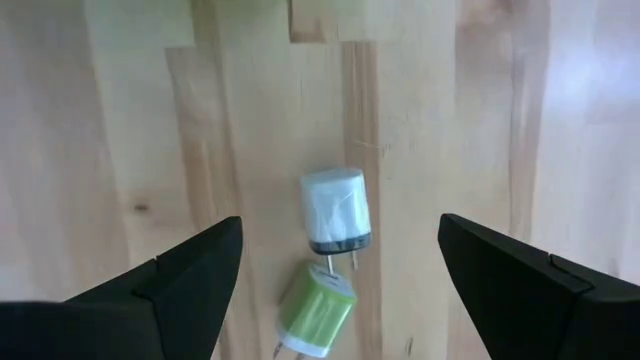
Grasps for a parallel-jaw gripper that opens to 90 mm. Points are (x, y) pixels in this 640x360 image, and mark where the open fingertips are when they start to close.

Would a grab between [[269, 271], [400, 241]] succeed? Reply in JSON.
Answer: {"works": false, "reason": "slips"}

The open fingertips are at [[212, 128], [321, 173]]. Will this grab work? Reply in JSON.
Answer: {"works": false, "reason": "finger_hits_object"}

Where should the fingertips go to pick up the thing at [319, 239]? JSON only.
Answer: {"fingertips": [[279, 212], [377, 195]]}

